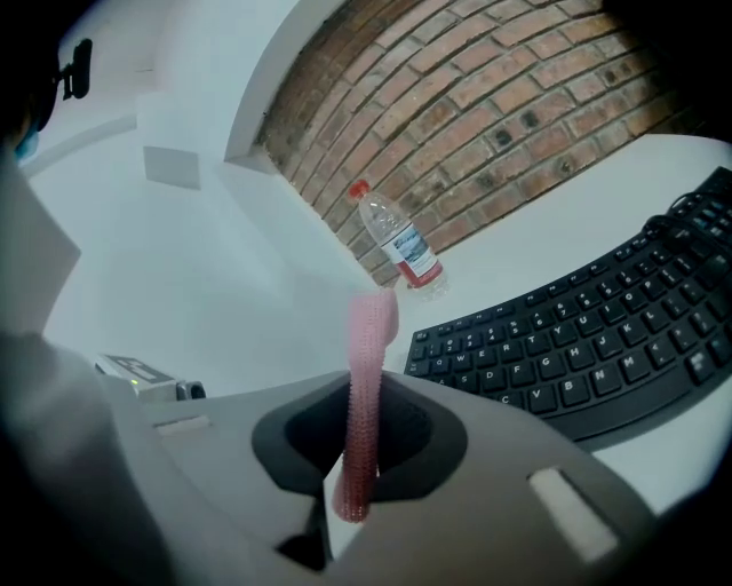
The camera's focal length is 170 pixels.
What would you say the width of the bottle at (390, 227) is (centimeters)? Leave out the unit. 5.9
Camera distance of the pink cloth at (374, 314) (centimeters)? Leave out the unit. 10.0
